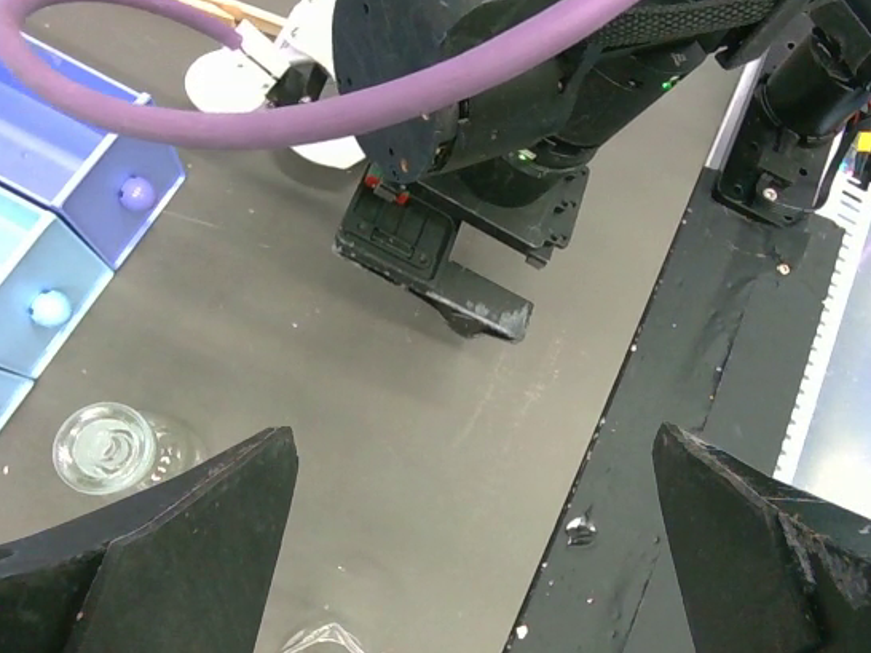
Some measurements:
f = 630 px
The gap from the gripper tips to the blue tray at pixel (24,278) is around twenty-six centimetres.
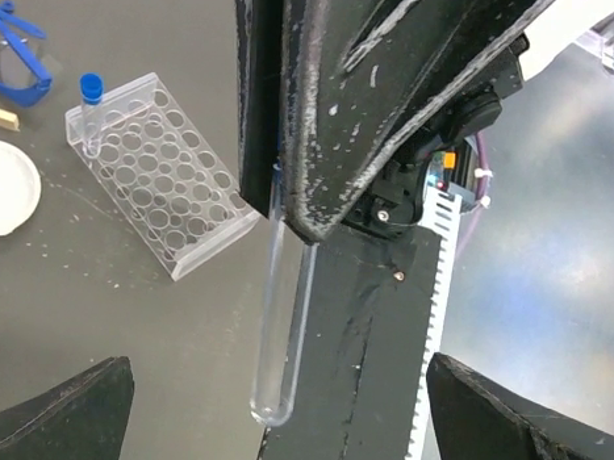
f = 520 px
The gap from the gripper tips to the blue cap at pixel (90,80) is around twenty-four centimetres.
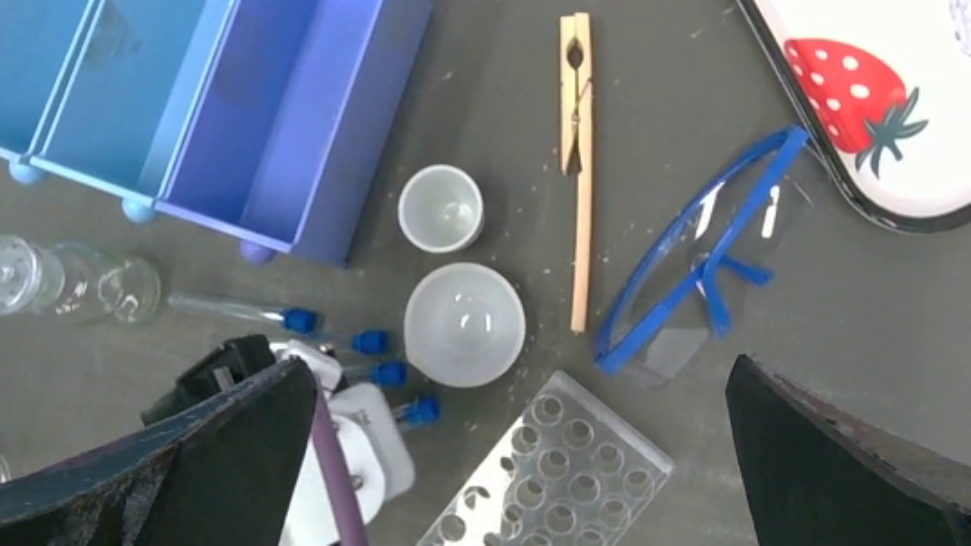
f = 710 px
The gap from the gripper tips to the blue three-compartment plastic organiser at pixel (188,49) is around thirty-nine centimetres.
